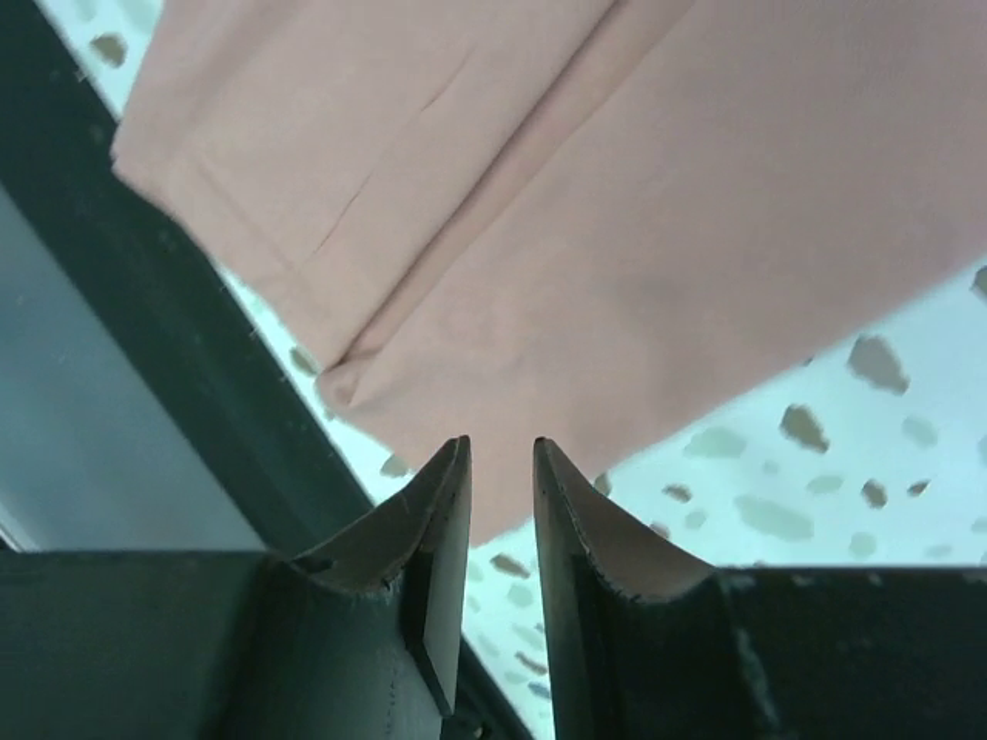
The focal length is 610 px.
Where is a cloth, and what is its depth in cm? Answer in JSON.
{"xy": [566, 222], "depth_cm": 19.7}
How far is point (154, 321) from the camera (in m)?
0.321
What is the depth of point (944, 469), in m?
0.181
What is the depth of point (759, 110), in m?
0.157
